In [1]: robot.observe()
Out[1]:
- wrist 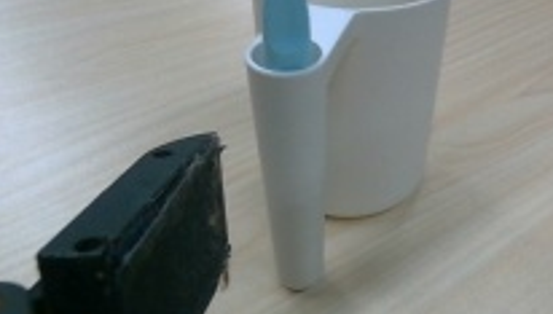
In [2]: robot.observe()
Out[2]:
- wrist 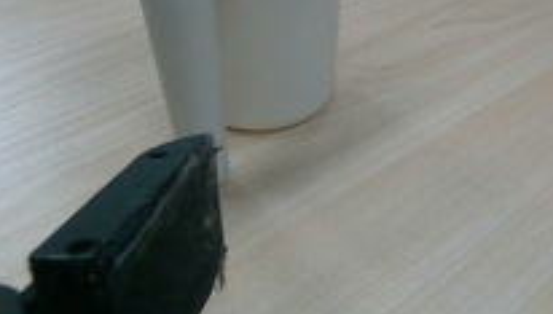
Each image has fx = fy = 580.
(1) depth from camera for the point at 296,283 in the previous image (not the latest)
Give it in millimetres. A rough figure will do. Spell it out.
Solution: Two hundred sixteen millimetres.
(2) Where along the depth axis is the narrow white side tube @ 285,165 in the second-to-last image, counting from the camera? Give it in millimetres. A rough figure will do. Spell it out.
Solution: One hundred seventy-four millimetres.
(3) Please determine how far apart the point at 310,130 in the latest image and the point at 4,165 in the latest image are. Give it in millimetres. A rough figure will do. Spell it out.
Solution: One hundred twenty-four millimetres.
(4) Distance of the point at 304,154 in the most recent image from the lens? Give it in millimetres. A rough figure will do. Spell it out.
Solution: Two hundred fifty-five millimetres.
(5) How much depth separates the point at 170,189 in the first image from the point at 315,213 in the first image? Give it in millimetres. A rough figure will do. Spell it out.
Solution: One hundred eight millimetres.
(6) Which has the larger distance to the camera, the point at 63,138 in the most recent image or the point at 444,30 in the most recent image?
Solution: The point at 444,30 in the most recent image.
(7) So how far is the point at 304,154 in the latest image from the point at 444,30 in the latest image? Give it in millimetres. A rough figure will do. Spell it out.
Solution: One hundred thirty-four millimetres.
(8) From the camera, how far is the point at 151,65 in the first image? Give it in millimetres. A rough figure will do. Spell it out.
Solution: Three hundred fifty-nine millimetres.
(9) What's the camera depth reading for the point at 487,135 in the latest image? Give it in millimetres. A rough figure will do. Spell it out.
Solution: Two hundred fifty-seven millimetres.
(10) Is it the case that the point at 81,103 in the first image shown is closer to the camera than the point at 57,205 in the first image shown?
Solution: Nope.
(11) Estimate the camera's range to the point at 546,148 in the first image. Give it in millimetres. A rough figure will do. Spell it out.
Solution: Two hundred seventy-two millimetres.
